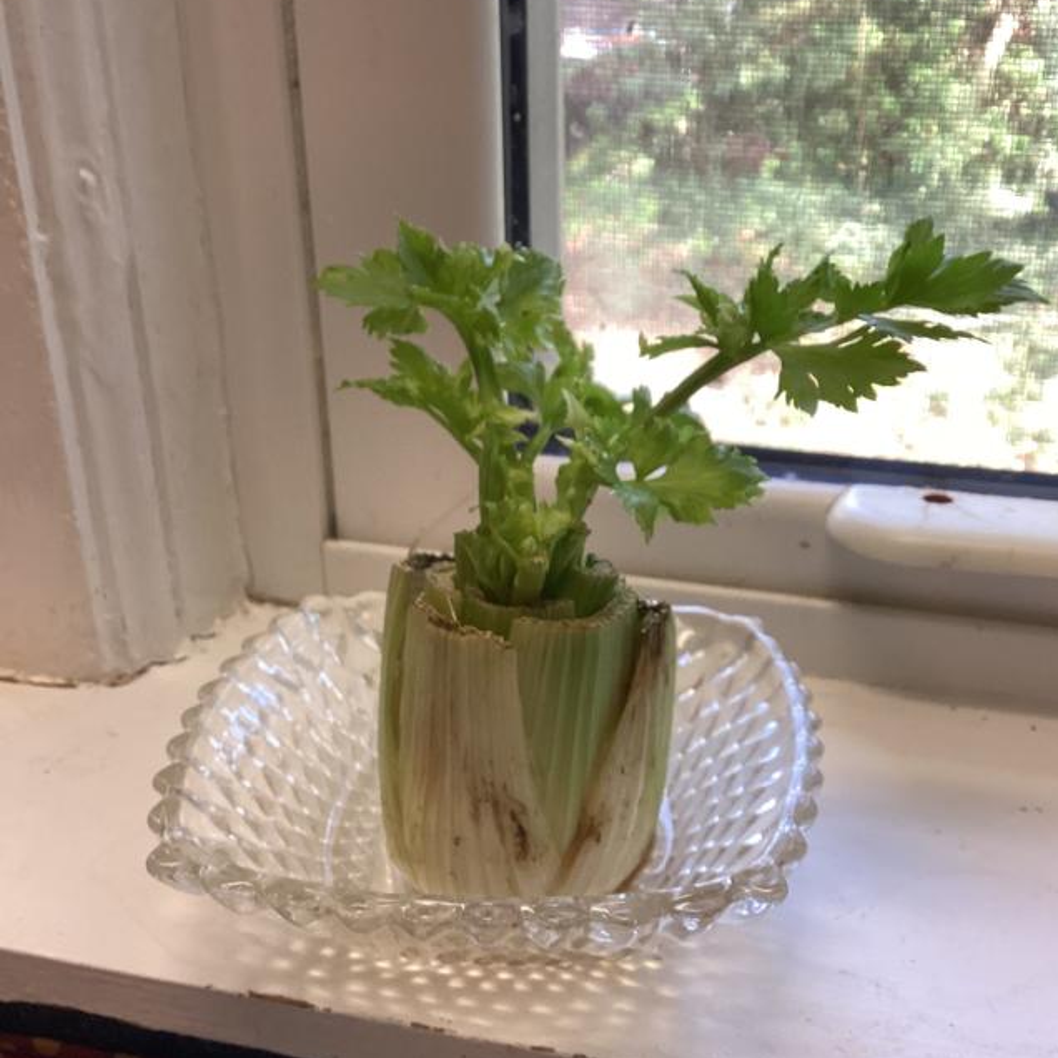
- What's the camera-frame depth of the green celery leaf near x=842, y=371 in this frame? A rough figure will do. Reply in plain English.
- The depth of the green celery leaf near x=842, y=371 is 44 cm.
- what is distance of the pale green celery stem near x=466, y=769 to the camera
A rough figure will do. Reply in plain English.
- The camera is separated from the pale green celery stem near x=466, y=769 by 47 cm.
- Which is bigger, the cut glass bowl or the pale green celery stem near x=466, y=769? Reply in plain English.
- Comparing the pale green celery stem near x=466, y=769 with the cut glass bowl by longest dimension, the larger is the cut glass bowl.
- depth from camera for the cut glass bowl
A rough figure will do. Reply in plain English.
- The camera sees the cut glass bowl at a depth of 54 cm.
